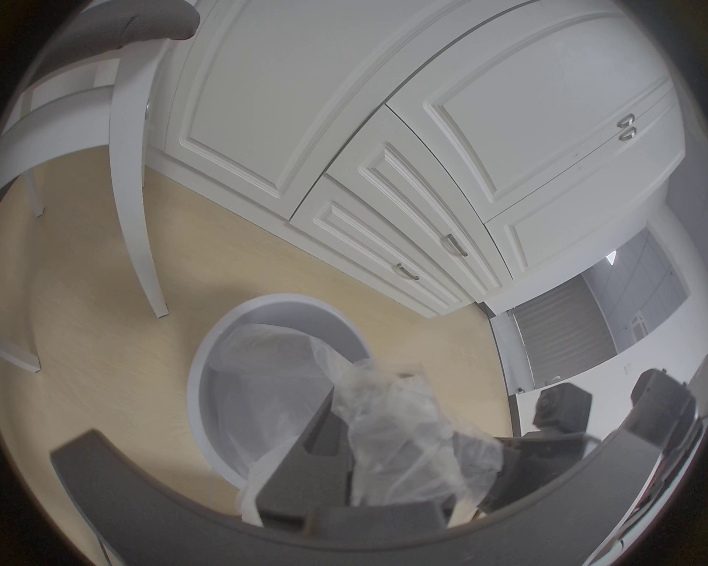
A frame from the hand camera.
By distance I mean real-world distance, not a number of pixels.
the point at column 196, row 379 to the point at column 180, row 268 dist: 34.6 cm.
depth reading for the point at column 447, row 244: 51.5 cm.
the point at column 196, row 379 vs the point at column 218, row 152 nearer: The point at column 196, row 379.
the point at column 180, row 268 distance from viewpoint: 33.0 cm.
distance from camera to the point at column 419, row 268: 61.9 cm.
